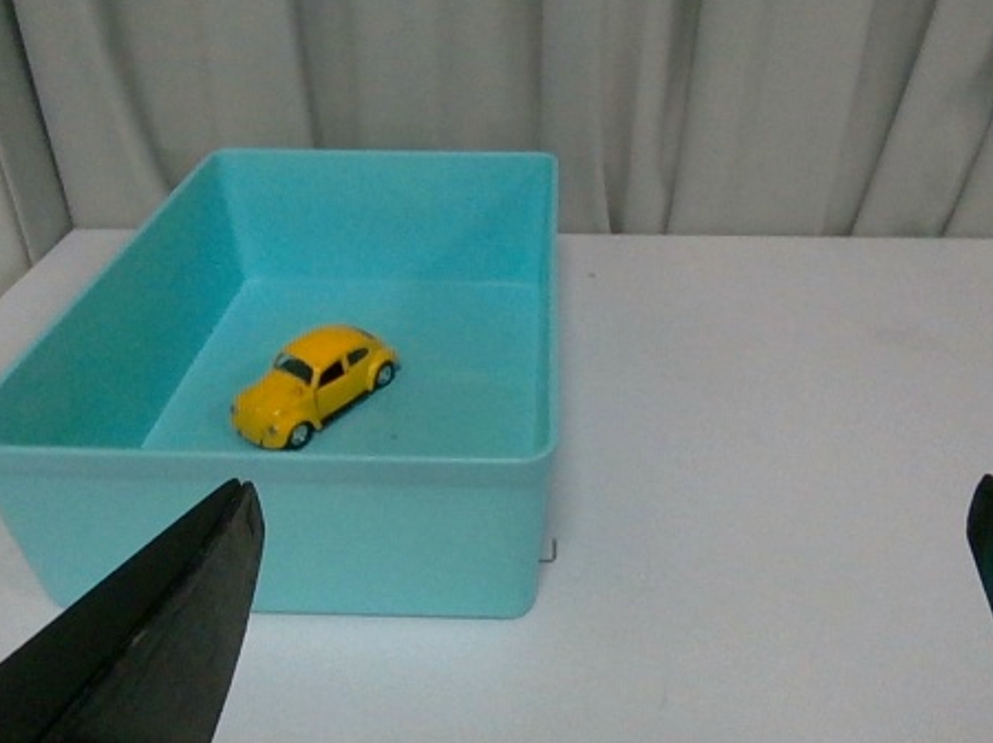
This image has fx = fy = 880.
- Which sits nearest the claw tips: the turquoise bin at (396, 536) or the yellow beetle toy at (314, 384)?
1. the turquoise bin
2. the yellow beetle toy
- 1
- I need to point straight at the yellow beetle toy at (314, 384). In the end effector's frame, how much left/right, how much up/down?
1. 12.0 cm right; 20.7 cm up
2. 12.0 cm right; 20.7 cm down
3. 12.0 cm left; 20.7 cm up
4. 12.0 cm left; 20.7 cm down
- 4
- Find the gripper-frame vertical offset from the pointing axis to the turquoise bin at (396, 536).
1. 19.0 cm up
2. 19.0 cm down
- 2
